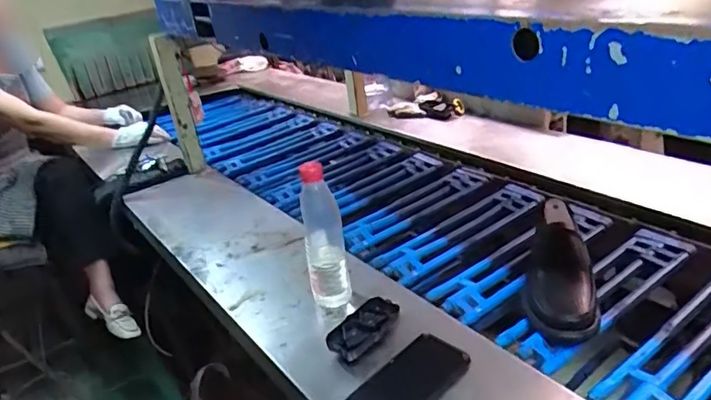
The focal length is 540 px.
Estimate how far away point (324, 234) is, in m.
0.751
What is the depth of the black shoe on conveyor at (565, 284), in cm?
82.2
